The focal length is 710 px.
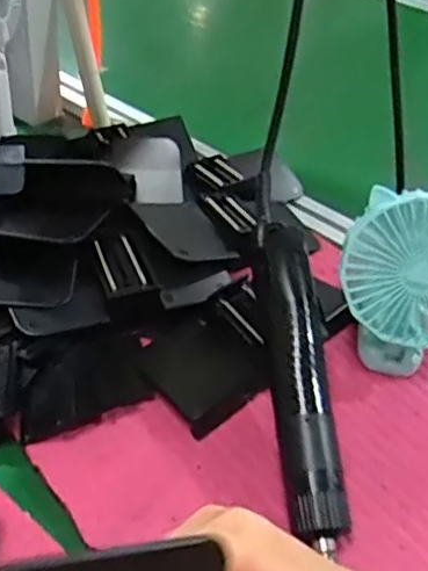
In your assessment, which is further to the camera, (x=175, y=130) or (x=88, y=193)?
(x=175, y=130)

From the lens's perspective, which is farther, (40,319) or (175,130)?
(175,130)

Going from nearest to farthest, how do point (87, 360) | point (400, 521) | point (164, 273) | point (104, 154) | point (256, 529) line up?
1. point (256, 529)
2. point (400, 521)
3. point (87, 360)
4. point (164, 273)
5. point (104, 154)

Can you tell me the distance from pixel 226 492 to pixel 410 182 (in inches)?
41.78

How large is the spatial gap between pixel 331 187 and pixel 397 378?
110.8 centimetres

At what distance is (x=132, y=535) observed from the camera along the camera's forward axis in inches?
15.97

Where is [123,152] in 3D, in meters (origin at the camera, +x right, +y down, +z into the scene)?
(-0.081, -0.118, 0.625)

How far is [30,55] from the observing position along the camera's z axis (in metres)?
0.683

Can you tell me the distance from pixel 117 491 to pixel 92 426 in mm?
47

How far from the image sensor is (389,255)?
45.2 centimetres

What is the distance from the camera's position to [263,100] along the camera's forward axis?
5.255ft

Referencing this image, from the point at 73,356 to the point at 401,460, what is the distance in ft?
0.708

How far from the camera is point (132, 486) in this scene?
42.6cm

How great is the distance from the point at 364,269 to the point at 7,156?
249mm

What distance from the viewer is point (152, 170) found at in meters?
0.624

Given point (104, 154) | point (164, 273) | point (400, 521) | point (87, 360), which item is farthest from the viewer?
point (104, 154)

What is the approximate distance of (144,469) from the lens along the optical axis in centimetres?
43.4

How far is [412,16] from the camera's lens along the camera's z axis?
1.157m

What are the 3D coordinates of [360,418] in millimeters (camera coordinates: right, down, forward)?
(95, 85, 466)

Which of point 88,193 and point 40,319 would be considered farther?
point 88,193

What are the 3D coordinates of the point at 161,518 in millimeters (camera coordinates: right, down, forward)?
(-29, 129, 413)

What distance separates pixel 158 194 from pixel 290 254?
19.4cm

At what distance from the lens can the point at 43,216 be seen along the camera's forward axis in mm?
490
